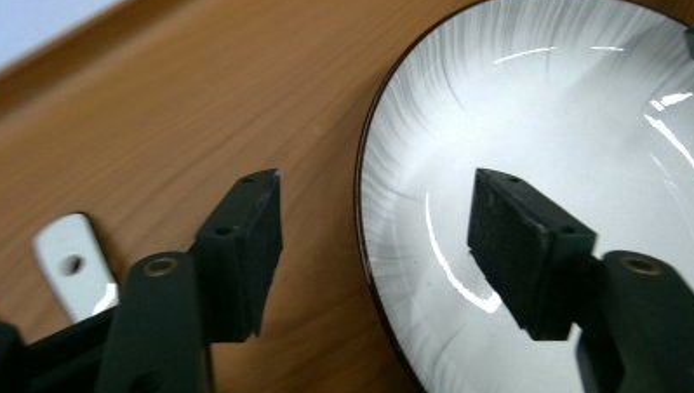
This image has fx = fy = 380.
Question: is the wooden tray at (200, 101) further away than 0.081 metres from cam
(A) Yes
(B) No
Answer: A

Question: Find the real distance, not the image one, between the wooden tray at (200, 101) and the surface at (461, 216).
(A) 0.187 metres
(B) 0.106 metres
Answer: B

Question: Find the real distance, not the image one, between the surface at (540, 86) and the surface at (487, 209).
(A) 0.043 metres
(B) 0.092 metres
Answer: B

Question: Which is nearer in depth, the surface at (254, 360) or the surface at (487, 209)?
(A) the surface at (487, 209)
(B) the surface at (254, 360)
Answer: A

